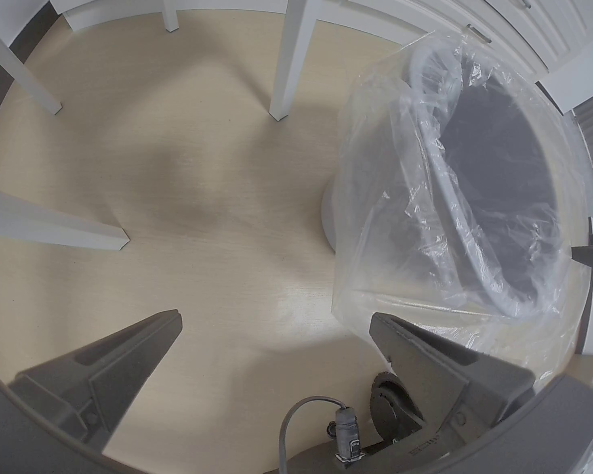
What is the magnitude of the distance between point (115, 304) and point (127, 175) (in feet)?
0.677

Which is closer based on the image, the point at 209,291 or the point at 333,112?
the point at 209,291

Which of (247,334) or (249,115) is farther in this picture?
(249,115)

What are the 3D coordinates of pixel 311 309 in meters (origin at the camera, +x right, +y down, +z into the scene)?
(0.023, 0.108, 0.311)

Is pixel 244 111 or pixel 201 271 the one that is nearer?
pixel 201 271

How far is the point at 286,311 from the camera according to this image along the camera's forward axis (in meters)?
0.302

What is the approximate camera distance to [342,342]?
1.042ft

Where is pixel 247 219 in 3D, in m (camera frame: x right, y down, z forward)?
(-0.071, -0.026, 0.300)

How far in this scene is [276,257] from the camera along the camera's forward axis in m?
0.306

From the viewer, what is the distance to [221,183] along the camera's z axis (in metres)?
0.296

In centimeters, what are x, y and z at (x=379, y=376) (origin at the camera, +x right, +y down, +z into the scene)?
(14.6, 24.2, 31.9)

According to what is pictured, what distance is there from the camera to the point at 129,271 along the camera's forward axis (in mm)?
253

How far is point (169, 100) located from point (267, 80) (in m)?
0.189

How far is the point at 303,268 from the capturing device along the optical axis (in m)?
0.313

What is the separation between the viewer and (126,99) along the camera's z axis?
26.3 cm

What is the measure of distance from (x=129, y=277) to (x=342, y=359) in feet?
1.158

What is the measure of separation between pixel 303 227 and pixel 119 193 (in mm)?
300

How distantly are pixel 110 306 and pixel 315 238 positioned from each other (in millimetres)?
339

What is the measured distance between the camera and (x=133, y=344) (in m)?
0.056

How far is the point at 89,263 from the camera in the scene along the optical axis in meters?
0.236

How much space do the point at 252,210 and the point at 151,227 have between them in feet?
0.512
